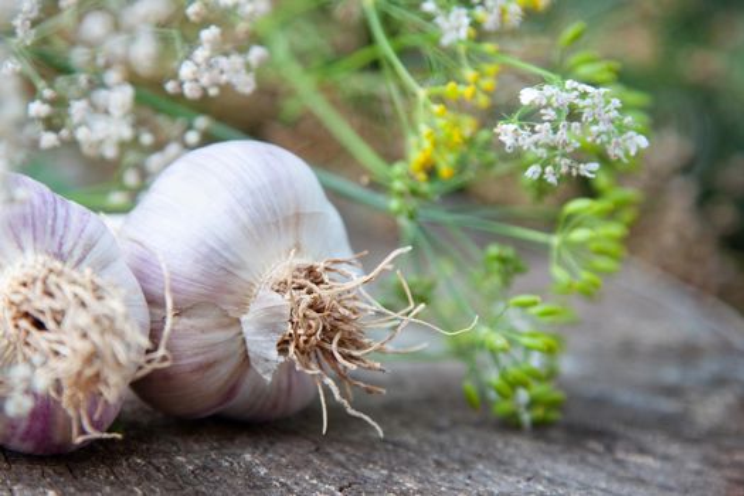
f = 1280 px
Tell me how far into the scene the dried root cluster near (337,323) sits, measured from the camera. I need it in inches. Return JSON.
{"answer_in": 10.4}

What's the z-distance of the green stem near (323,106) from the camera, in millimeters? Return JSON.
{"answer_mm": 369}

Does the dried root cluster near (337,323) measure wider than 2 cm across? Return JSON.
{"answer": true}

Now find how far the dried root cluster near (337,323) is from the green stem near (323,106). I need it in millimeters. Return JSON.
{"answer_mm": 118}

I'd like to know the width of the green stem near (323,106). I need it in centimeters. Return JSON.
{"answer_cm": 0.5}

